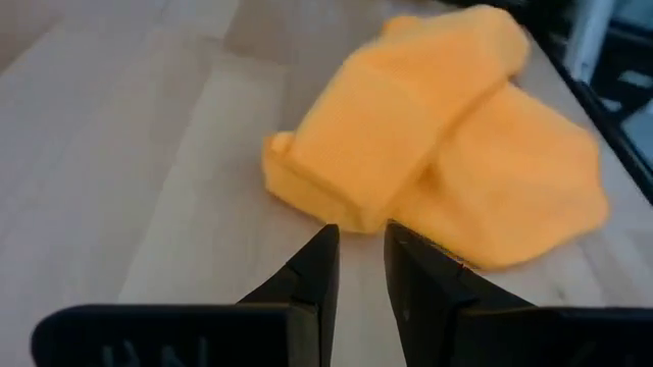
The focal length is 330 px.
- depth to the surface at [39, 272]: 12.0 cm
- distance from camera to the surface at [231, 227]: 15.0 cm
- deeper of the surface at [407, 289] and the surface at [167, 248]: The surface at [167, 248]
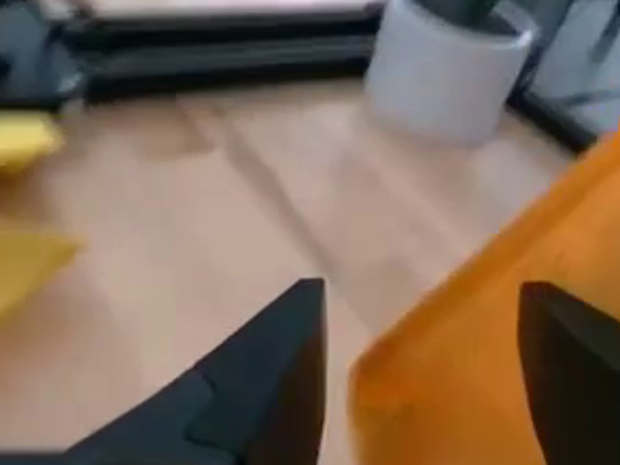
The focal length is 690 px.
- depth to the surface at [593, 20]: 292.8 cm
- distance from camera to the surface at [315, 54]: 46.8 cm
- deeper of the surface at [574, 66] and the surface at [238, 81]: The surface at [574, 66]
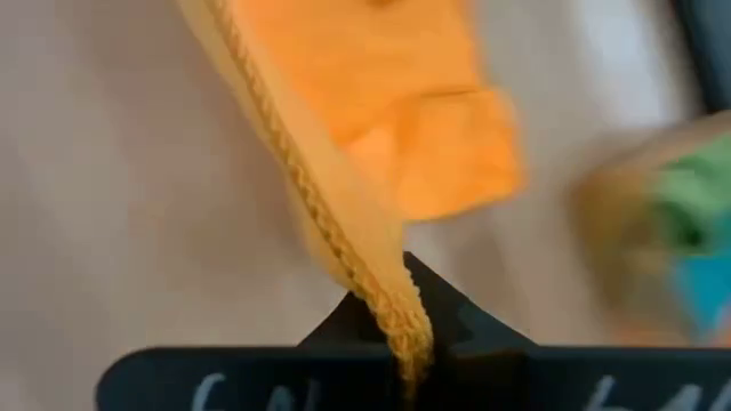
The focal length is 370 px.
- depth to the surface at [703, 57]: 32.6 cm
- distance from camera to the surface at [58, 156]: 18.8 cm
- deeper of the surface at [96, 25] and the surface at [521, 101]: The surface at [521, 101]
